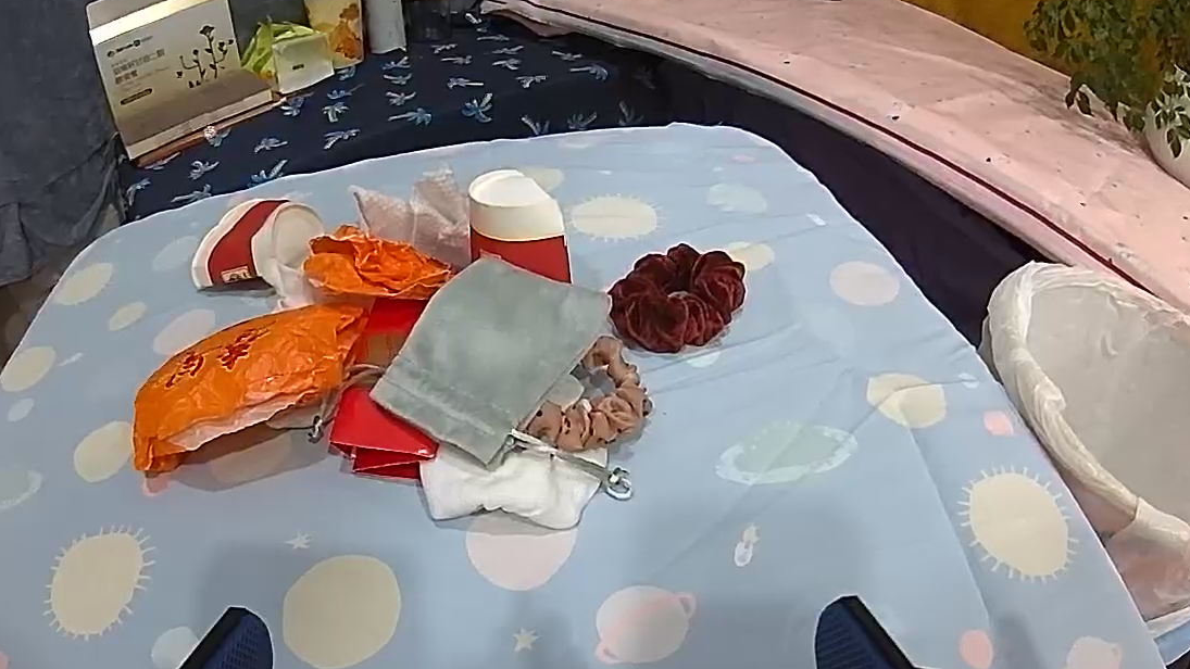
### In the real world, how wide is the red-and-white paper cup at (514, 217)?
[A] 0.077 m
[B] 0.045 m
[B] 0.045 m

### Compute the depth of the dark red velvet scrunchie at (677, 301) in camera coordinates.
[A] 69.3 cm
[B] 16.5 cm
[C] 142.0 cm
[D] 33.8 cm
[D] 33.8 cm

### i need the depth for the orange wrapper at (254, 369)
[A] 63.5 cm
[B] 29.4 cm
[B] 29.4 cm

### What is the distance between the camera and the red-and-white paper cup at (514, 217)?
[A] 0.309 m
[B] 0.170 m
[A] 0.309 m

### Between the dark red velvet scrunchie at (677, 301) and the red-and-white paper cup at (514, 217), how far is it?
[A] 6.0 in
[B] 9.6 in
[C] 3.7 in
[C] 3.7 in

